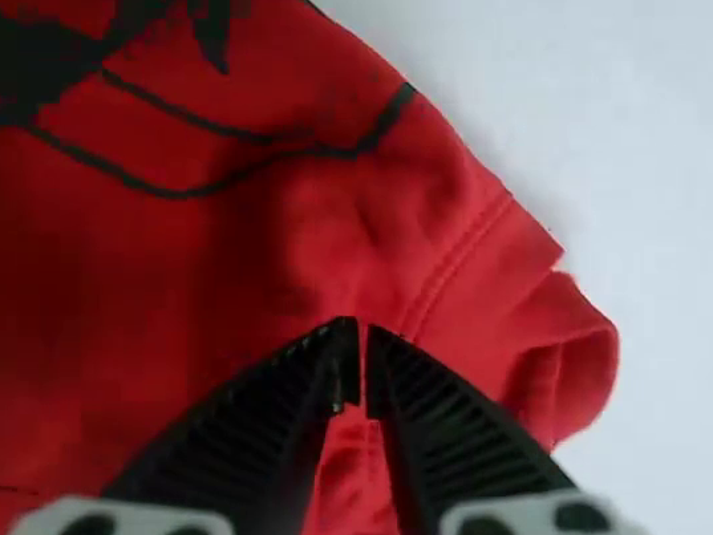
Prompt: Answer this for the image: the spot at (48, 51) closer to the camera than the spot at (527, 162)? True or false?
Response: True

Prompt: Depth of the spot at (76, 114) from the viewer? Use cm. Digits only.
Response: 13.7

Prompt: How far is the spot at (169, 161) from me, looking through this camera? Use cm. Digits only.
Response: 14.2

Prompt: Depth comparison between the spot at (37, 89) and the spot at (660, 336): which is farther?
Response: spot at (660, 336)

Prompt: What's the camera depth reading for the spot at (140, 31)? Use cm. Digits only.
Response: 13.7

